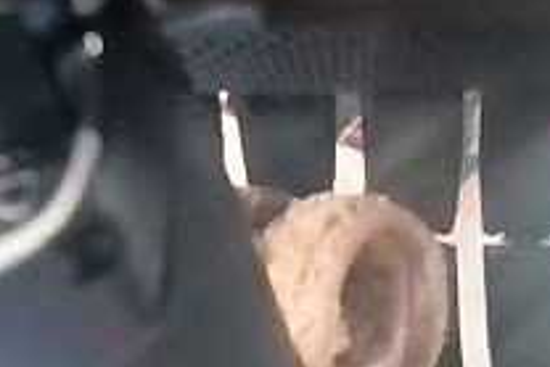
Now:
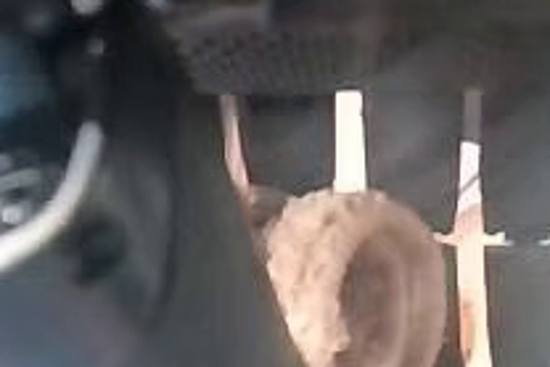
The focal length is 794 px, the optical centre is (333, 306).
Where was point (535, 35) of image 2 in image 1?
on the gripper
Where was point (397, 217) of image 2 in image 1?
moved
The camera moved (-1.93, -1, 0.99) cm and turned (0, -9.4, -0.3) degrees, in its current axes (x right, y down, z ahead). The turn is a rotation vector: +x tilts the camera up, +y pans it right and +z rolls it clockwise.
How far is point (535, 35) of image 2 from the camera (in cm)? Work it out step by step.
Same point in image 1: it moves with the camera, so can't triangulate
Estimated depth ≈ 6.6 cm
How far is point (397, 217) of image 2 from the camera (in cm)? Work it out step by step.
Same point in image 1: it moved, so can't triangulate
Estimated depth ≈ 10.3 cm
